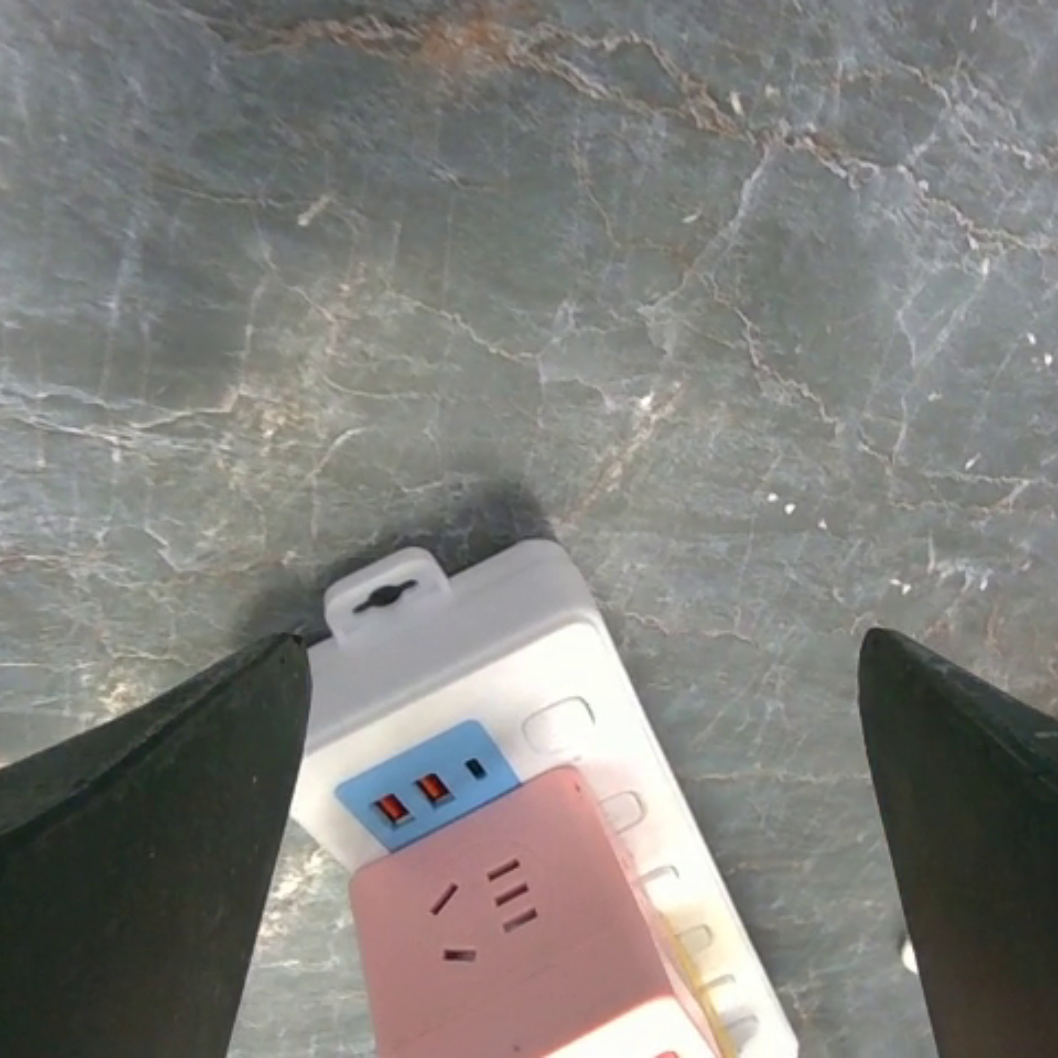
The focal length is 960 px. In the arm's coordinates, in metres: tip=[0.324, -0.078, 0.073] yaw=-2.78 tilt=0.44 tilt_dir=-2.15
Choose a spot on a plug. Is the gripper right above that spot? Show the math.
Plug: pixel (521, 953)
Spot straight below the gripper: (469, 450)
Error right in the image ~ -0.014 m (measured in the arm's xy plane; from this camera angle, the point appears right of the landing spot)
Error up in the image ~ -0.078 m
Image right, in the arm's axes = (cos(yaw), sin(yaw)) = (cos(-2.78), sin(-2.78)) = (-0.935, -0.354)
Image up, in the arm's axes = (-sin(yaw), cos(yaw)) = (0.354, -0.935)
Move = error right * image right + error up * image up = -0.014 * (-0.935, -0.354) + (-0.078) * (0.354, -0.935) = (-0.015, 0.078) m
Goal = tip + move = (0.324, -0.078) + (-0.015, 0.078) = (0.309, 0.000) m
Length of the move = sqrt((-0.015)**2 + 0.078**2) = 0.079 m
Lined up (within 0.02 m)? 0.079 >= 0.02, so no
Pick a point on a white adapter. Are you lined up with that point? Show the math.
White adapter: pixel (470, 682)
Spot straight below the gripper: (469, 450)
Error right in the image ~ -0.011 m
Error up in the image ~ -0.035 m
Image right, in the arm's axes = (cos(yaw), sin(yaw)) = (cos(-2.78), sin(-2.78)) = (-0.935, -0.354)
Image up, in the arm's axes = (-sin(yaw), cos(yaw)) = (0.354, -0.935)
Move = error right * image right + error up * image up = -0.011 * (-0.935, -0.354) + (-0.035) * (0.354, -0.935) = (-0.002, 0.037) m
Goal = tip + move = (0.324, -0.078) + (-0.002, 0.037) = (0.322, -0.041) m
Length of the move = sqrt((-0.002)**2 + 0.037**2) = 0.037 m
Lined up (within 0.02 m)? 0.037 >= 0.02, so no
